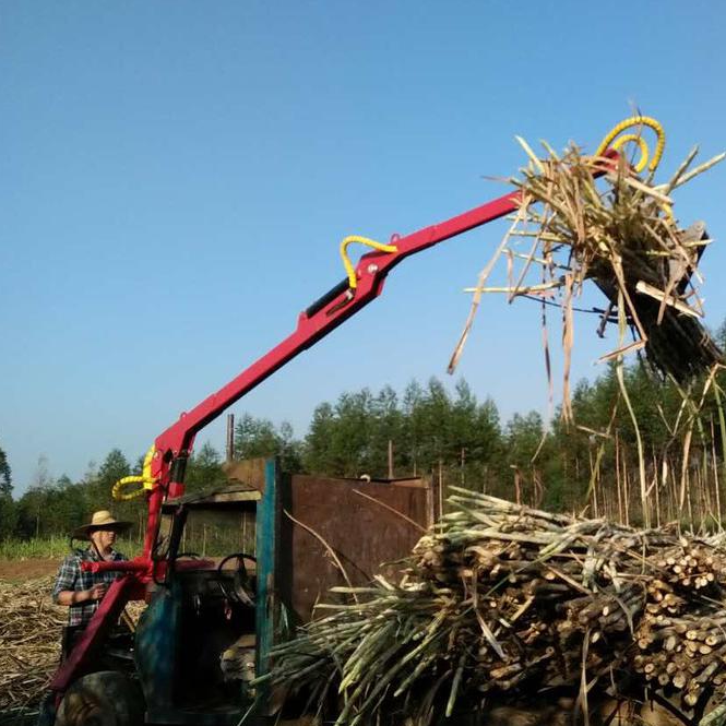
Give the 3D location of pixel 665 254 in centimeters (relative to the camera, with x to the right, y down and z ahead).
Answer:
(141, -50, 416)

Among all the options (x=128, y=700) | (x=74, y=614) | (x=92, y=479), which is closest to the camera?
(x=128, y=700)

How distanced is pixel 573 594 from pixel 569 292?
4.57 ft

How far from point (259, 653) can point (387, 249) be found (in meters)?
2.79

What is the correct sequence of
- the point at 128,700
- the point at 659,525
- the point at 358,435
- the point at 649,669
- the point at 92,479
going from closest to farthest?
the point at 649,669 → the point at 659,525 → the point at 128,700 → the point at 358,435 → the point at 92,479

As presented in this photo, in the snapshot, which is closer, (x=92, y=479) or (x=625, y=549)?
(x=625, y=549)

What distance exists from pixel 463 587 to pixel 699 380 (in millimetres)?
1658

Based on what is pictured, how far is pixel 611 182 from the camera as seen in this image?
4.27 m

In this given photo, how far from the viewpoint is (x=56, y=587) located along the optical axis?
703 centimetres

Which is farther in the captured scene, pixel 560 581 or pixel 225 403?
pixel 225 403

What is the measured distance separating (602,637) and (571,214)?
1914 millimetres

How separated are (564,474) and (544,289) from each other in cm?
1989

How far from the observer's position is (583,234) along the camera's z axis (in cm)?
405

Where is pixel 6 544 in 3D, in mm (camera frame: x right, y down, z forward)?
(-12254, 6223, 31054)

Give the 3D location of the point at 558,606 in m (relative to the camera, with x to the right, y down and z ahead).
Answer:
(0.89, 1.11, 4.06)

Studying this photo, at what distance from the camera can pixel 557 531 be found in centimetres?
435

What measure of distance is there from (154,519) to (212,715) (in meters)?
1.64

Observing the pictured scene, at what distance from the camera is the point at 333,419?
2955 centimetres

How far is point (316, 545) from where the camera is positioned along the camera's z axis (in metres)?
5.48

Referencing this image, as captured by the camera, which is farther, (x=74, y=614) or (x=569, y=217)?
(x=74, y=614)

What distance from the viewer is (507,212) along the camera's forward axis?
5.63 meters

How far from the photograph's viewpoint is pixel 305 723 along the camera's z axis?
194 inches

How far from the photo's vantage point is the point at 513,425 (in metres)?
30.5
